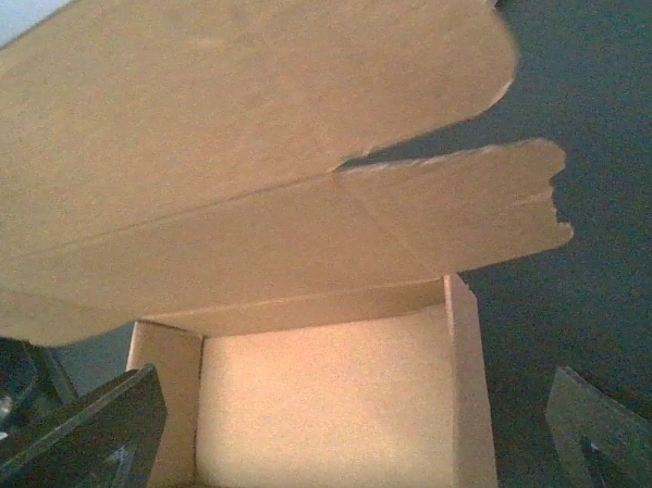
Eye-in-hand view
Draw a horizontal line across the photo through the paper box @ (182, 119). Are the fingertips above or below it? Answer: below
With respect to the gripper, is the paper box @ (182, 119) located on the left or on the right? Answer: left
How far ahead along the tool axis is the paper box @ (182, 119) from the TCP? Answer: 16 mm
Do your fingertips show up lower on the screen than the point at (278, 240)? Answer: yes
